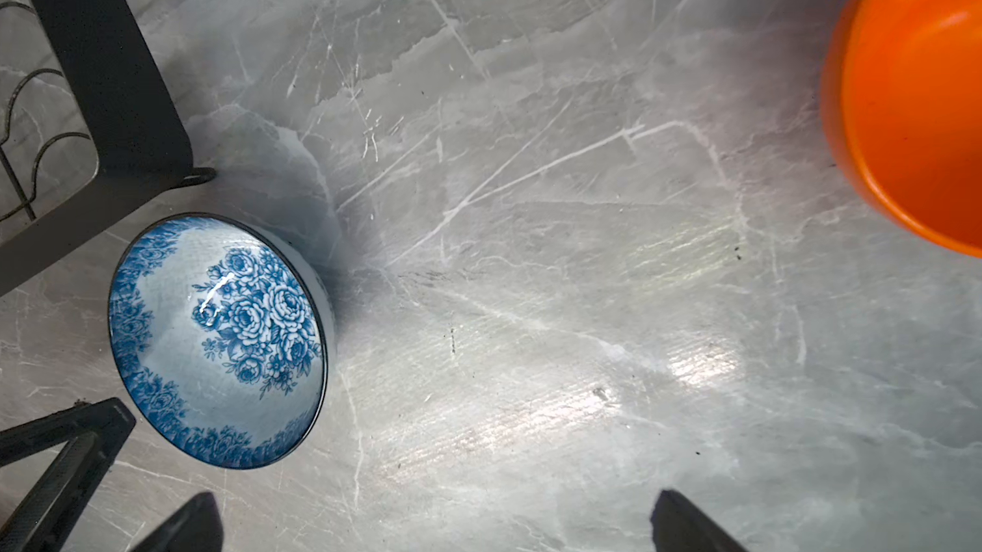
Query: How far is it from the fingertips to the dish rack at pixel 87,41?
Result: 22.3 cm
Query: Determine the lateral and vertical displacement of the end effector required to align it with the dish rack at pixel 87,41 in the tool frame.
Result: 14.6 cm to the left; 8.3 cm up
